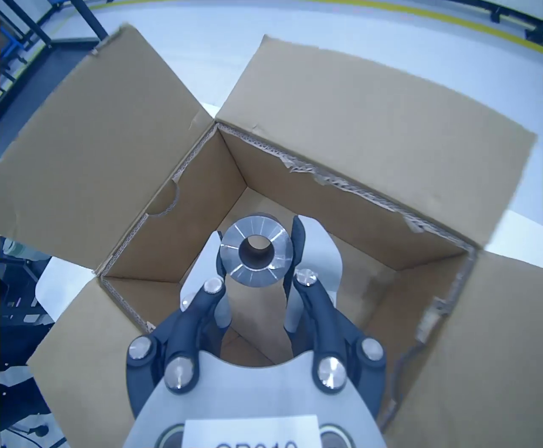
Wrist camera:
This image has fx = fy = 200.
- The open cardboard box near 322,212 from the short metal cylinder near 256,272, distance (centimetres)?
- Approximately 20.6 centimeters.
- How far is the short metal cylinder near 256,272 from where the picture was taken (centimetres)?
- Approximately 10.3 centimeters.
- Is the open cardboard box near 322,212 in excess of 56 centimeters from the lens? Reply YES or NO.
- NO.
